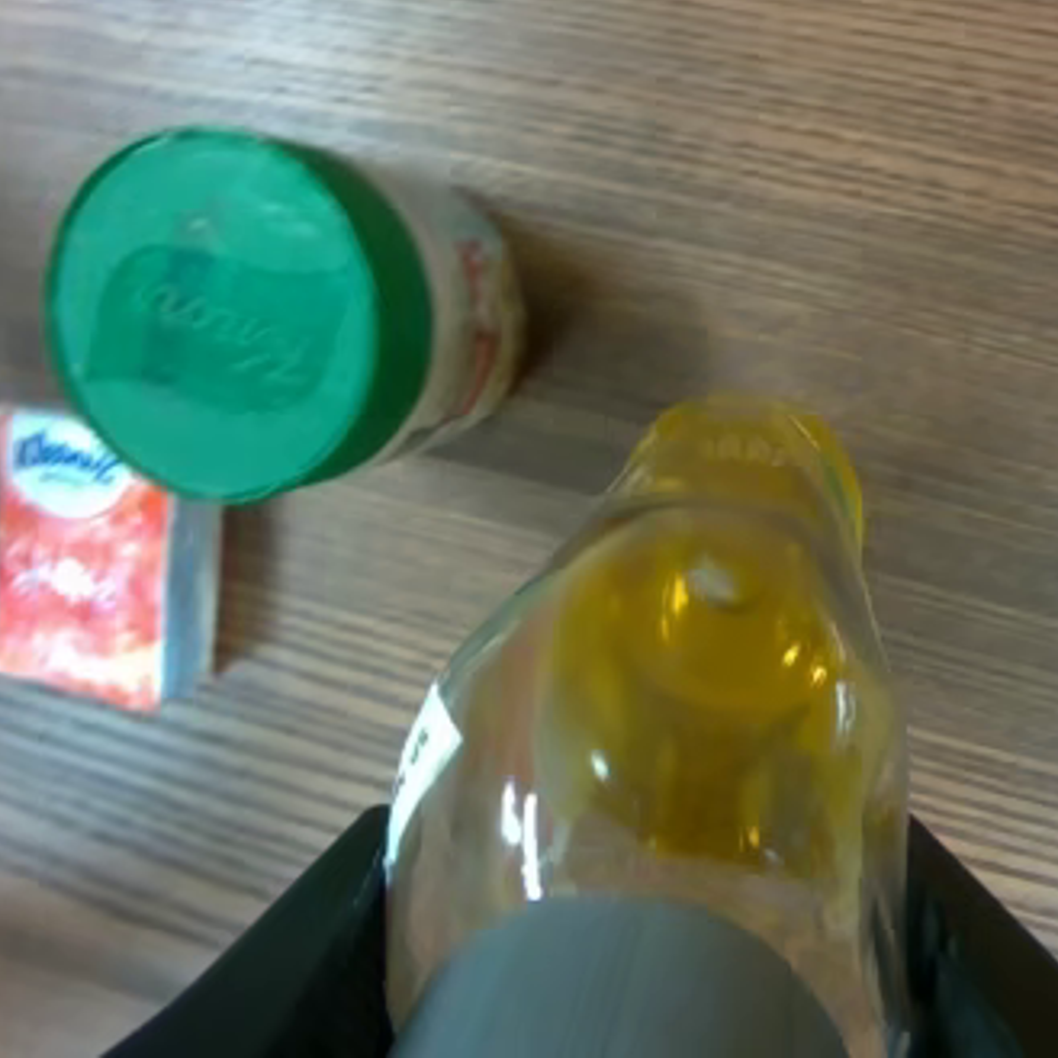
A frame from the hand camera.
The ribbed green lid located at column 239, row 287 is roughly 6.9 cm across.
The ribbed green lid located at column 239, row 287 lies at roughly 17.9 cm from the camera.
